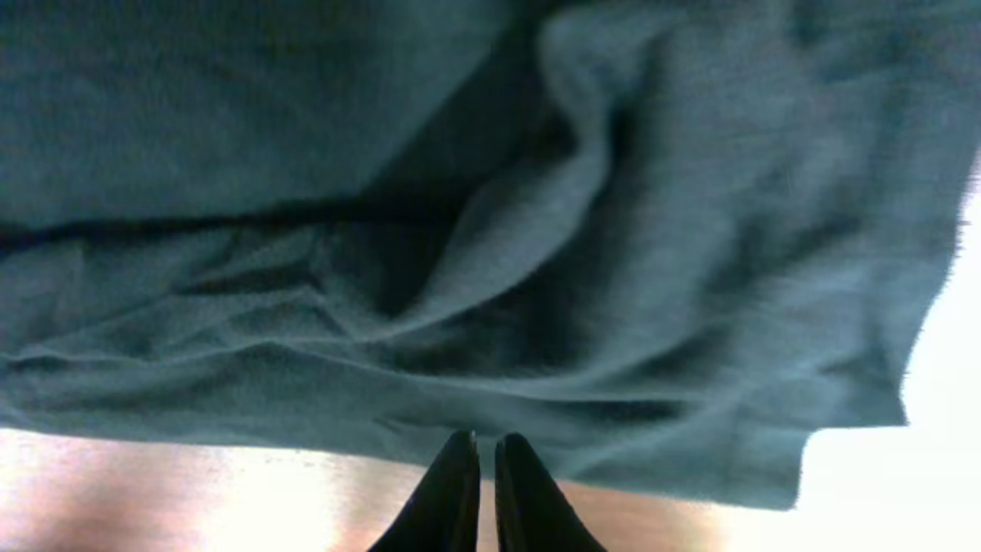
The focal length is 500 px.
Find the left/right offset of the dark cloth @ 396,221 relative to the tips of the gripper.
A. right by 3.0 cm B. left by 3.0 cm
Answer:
B.
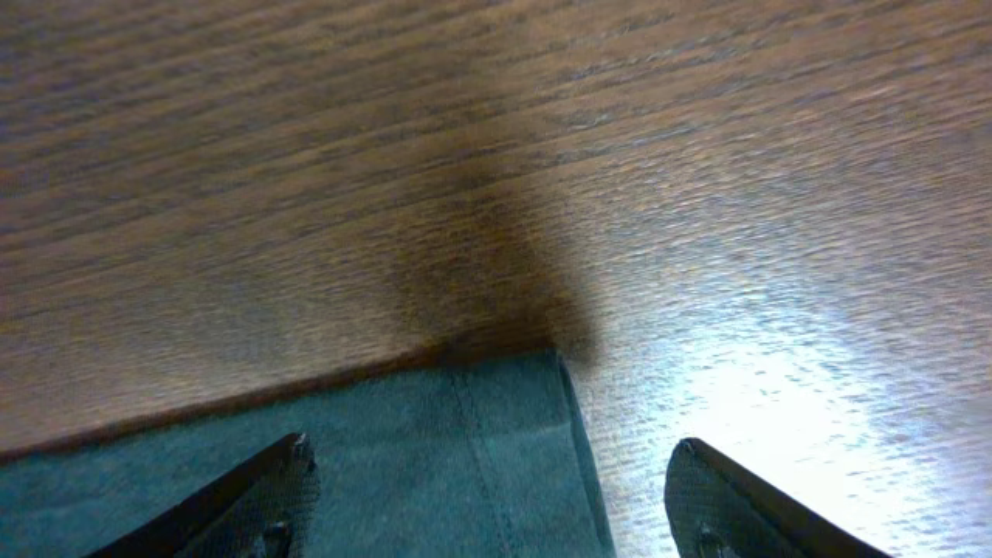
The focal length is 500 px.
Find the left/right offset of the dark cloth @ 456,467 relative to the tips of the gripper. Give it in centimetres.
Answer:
left by 0.8 cm
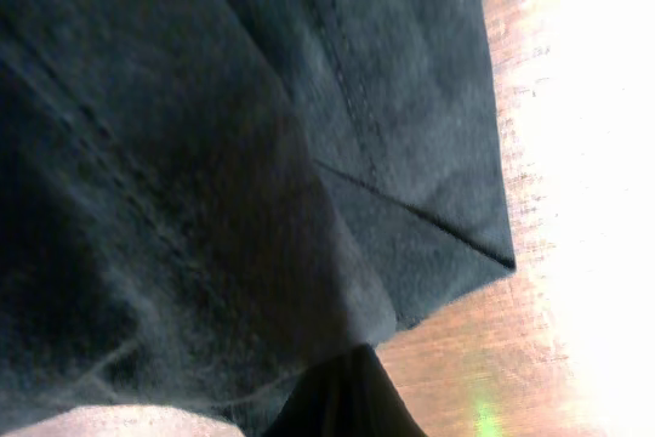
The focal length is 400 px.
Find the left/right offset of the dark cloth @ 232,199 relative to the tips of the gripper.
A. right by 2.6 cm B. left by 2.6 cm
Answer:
B.
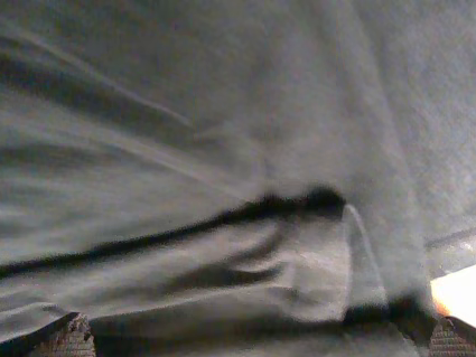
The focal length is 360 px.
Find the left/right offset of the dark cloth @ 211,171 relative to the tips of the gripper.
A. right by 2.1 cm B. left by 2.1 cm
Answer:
B.
